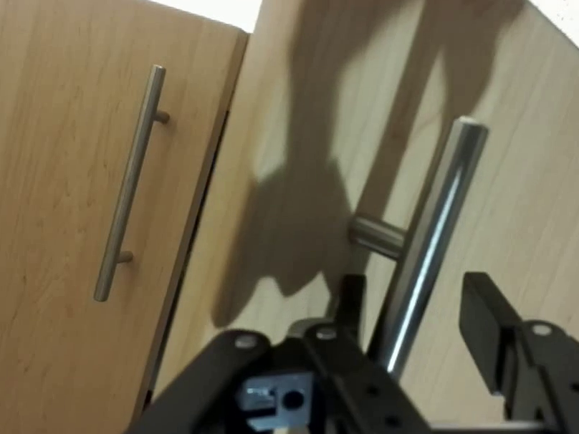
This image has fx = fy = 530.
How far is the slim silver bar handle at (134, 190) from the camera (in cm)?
44.7
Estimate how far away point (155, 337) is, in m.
0.485
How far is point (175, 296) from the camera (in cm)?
51.4
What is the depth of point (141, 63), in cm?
45.0
